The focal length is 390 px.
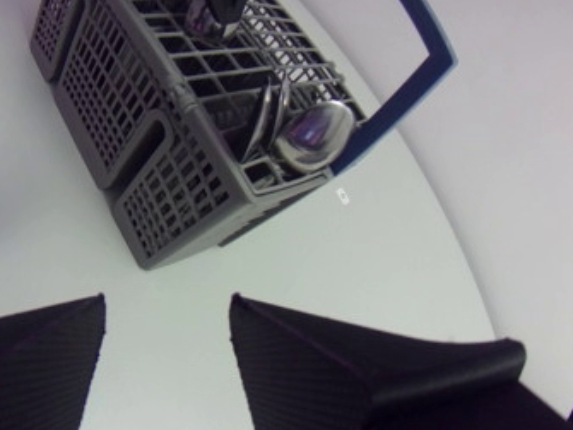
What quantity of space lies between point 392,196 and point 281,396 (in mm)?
454

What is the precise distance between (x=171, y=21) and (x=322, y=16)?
0.537m

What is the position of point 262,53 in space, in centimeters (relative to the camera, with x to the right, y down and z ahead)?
(-1.0, -9.2, 21.2)

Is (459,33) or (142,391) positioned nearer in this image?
(142,391)

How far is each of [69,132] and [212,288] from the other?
152mm

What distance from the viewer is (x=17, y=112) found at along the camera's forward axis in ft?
0.707

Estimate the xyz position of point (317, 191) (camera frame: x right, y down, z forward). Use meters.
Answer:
(0.032, -0.024, 0.401)

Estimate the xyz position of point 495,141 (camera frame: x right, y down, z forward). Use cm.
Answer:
(34.7, -11.0, 55.9)

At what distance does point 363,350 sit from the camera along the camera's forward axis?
0.072 m

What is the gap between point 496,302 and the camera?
63.4cm

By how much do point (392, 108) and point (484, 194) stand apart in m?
0.509

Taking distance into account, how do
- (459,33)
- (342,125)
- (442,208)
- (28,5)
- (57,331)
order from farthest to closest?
(442,208)
(459,33)
(28,5)
(342,125)
(57,331)

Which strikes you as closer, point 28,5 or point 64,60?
point 64,60

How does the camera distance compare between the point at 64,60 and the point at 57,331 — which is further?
the point at 64,60

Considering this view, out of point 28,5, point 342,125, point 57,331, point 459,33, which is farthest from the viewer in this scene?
point 459,33

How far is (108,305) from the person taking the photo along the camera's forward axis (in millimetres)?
213

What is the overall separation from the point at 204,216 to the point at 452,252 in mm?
523

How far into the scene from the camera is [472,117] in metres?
0.567

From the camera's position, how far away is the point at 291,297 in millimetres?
318

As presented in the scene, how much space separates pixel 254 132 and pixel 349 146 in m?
0.058

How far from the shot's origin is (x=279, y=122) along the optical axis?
0.164m

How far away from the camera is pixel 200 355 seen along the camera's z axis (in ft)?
0.796

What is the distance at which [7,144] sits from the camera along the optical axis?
0.664 ft
